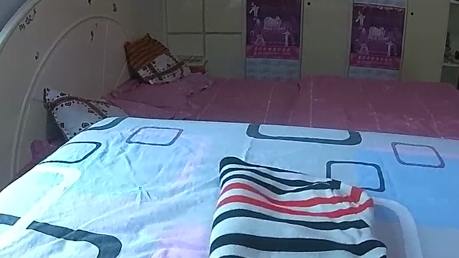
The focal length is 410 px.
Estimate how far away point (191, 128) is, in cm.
90.7
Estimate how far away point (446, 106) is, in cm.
184.4
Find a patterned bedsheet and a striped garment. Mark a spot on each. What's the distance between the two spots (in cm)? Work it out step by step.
Patterned bedsheet: at (46, 216), depth ≈ 55.8 cm
Striped garment: at (294, 241), depth ≈ 45.8 cm
Gap in the image plane ≈ 35.5 cm
Depth gap = 55.8 − 45.8 = 10.0 cm
Distance = √(gap in the image plane² + depth gap²) = √(35.5² + 10.0²) = 36.9 cm
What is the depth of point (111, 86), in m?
1.887
